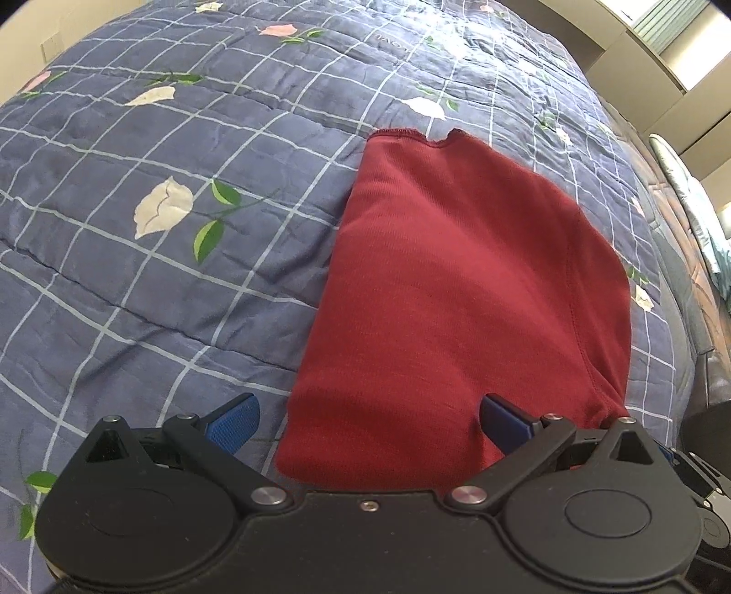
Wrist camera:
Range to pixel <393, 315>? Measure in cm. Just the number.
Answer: 17.7
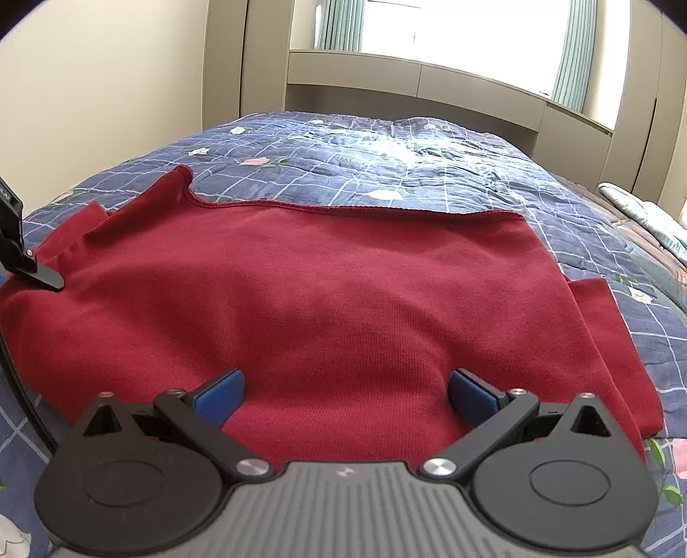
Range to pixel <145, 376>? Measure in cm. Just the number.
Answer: 13.4
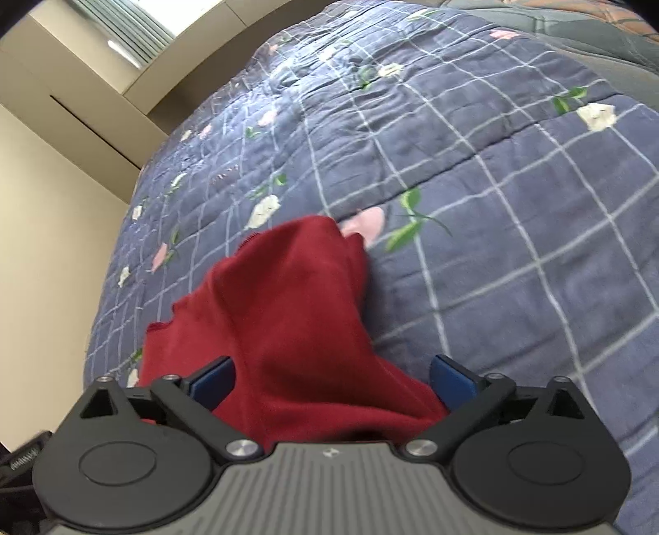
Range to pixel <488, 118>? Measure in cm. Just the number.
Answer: 22.0
